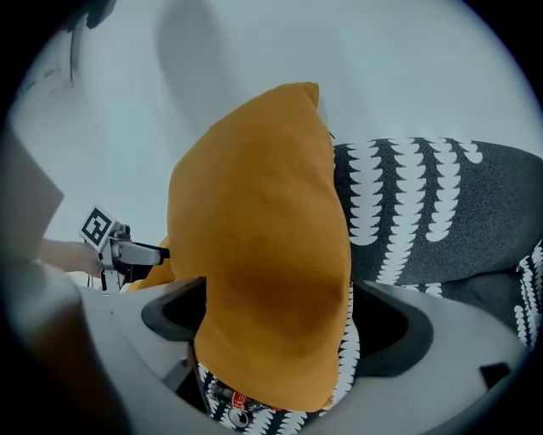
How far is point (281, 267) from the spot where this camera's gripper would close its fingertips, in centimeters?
2.3

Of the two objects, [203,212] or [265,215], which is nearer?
[265,215]

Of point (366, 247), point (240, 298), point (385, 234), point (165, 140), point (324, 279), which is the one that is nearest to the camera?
point (324, 279)

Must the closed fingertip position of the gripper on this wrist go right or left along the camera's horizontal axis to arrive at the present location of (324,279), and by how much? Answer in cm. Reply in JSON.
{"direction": "right", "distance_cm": 4.7}

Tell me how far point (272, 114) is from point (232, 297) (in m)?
0.188

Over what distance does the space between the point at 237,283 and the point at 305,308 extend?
6.6 centimetres

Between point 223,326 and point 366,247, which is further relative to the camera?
point 366,247

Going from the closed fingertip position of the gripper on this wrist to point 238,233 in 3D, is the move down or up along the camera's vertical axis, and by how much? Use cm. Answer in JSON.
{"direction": "up", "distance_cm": 3.8}

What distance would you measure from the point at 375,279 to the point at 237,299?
282 millimetres

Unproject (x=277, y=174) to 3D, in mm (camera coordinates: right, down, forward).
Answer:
(4, -34, 102)

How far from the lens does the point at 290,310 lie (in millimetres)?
94

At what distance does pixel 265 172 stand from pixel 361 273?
0.272m

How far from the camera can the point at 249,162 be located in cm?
11.2

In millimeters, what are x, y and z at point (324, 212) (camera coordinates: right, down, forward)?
(41, -3, 98)

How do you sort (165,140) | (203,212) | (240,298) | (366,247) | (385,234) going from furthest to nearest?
(165,140), (366,247), (385,234), (203,212), (240,298)

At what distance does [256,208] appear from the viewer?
10.6 cm

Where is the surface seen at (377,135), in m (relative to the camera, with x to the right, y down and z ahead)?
(0.167, -0.130, 0.150)

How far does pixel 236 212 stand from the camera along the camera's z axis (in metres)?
0.115

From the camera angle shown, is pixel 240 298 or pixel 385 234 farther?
pixel 385 234

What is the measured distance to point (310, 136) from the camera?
0.340 feet

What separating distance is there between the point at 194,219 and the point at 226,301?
104 millimetres

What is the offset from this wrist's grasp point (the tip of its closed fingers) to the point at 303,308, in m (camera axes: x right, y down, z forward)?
(0.032, 0.024, -0.015)

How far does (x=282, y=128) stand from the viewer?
103 mm

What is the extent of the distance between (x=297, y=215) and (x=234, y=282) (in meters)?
0.086

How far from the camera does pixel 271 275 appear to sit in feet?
0.319

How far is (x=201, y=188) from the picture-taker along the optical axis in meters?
0.147

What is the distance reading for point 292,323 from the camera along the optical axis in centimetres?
9.3
